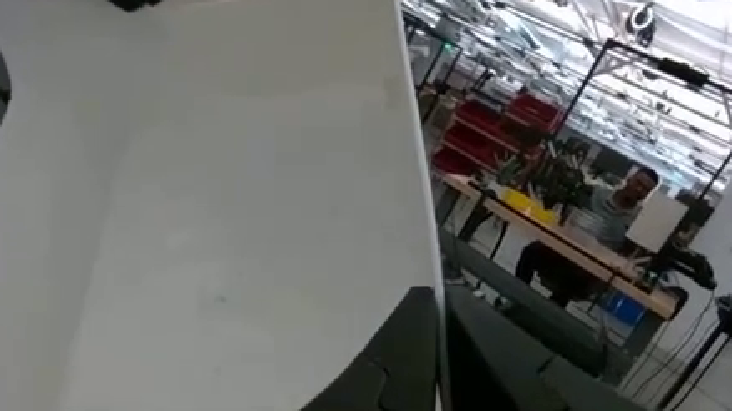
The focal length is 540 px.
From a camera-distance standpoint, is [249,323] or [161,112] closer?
[249,323]

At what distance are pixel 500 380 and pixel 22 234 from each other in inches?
6.90

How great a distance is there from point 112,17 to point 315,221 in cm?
10.5

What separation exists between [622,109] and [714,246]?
1.25 meters

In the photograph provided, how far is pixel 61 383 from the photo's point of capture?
6.99 inches

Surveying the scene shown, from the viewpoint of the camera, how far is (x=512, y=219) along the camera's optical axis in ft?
8.93

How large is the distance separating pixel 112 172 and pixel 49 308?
53mm

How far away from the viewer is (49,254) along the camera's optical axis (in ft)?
0.61

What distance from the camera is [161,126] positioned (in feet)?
0.68

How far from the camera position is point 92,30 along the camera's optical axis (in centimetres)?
19.7

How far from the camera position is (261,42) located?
203 millimetres

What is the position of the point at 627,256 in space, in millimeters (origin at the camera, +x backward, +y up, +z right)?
(-2626, -254, 1302)

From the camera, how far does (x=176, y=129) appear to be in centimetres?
20.7

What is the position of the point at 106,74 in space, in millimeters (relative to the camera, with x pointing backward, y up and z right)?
(-202, 48, -96)

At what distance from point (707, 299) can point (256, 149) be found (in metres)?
3.05

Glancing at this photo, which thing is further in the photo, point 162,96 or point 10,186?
point 162,96

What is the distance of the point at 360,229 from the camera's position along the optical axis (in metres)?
0.18

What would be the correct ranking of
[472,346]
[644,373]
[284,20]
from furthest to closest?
[644,373]
[284,20]
[472,346]

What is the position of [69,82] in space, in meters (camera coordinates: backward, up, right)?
(-0.198, 0.044, -0.107)

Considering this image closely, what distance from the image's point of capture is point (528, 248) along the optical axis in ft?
10.04

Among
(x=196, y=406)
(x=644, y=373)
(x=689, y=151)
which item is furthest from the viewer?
(x=689, y=151)

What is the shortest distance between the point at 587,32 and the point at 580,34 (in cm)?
6.2

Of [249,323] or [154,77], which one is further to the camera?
[154,77]
